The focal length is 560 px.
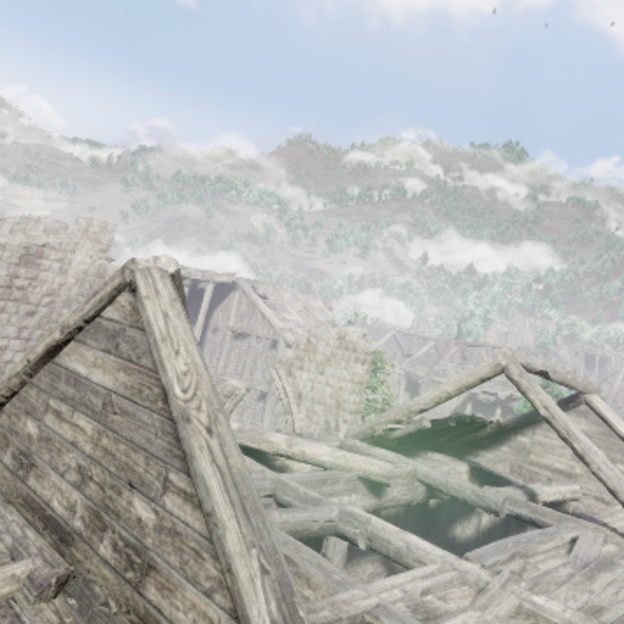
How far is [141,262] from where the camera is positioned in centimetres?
714

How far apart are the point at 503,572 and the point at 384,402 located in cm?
1801

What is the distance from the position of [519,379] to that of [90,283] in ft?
63.5

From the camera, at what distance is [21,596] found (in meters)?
6.24

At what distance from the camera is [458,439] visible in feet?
58.8

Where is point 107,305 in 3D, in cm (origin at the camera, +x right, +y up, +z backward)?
(-237, 14, -723)

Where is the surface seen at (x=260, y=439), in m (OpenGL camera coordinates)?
(-0.98, -2.61, -13.03)

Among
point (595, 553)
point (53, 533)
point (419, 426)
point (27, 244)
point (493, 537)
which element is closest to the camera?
point (53, 533)

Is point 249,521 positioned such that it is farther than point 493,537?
No

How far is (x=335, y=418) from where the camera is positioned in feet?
59.9

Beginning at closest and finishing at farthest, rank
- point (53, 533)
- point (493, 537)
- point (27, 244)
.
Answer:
point (53, 533) → point (493, 537) → point (27, 244)

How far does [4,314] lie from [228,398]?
10.7 m

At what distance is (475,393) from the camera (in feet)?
135

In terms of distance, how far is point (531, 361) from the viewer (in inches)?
543

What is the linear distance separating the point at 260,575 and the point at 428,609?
3.51 meters

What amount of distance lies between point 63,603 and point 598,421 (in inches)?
564

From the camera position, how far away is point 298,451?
12.8 meters

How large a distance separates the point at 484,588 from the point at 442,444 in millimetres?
10514

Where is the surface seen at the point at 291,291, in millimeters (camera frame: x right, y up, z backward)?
(-1137, 1639, -40313)

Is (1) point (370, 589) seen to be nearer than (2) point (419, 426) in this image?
Yes

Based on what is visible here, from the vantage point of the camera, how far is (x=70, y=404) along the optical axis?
7405 mm

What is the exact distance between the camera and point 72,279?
85.2 feet

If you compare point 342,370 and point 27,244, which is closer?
point 342,370
